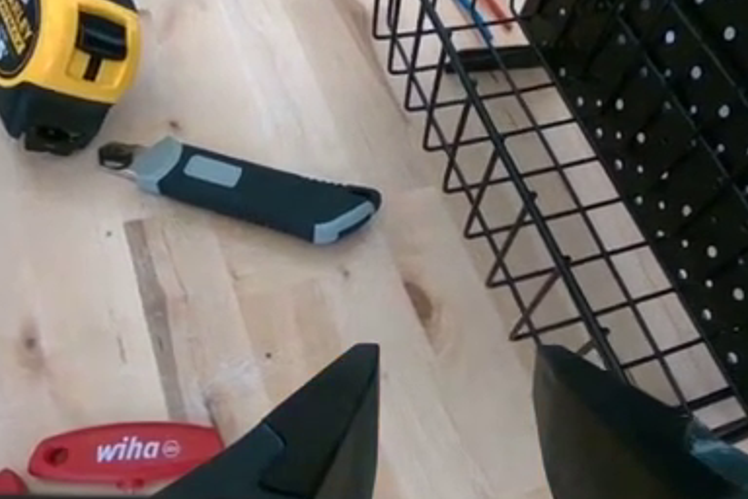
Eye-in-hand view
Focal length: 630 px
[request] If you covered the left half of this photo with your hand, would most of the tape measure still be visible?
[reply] no
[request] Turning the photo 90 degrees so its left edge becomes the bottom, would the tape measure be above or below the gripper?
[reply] below
